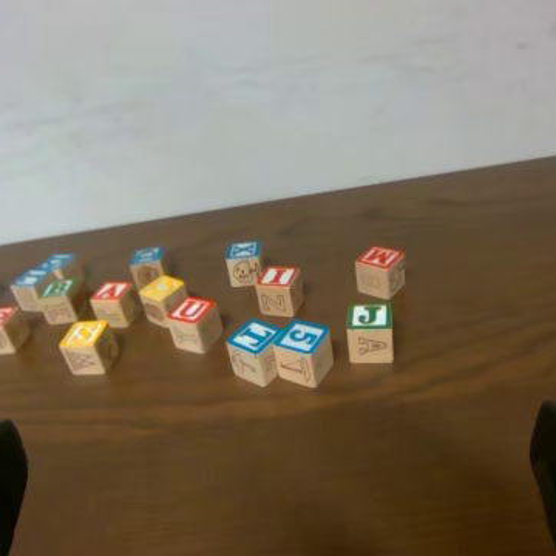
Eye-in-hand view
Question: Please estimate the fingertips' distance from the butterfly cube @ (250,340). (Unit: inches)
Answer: approximately 9.8 inches

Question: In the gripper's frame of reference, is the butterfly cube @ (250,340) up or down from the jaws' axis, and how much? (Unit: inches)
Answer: 4.4 inches down

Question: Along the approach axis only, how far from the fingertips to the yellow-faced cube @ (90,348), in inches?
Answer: approximately 9.7 inches

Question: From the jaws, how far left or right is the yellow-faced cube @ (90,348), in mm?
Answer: 133 millimetres left

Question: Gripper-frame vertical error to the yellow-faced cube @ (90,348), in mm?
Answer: 134 millimetres down

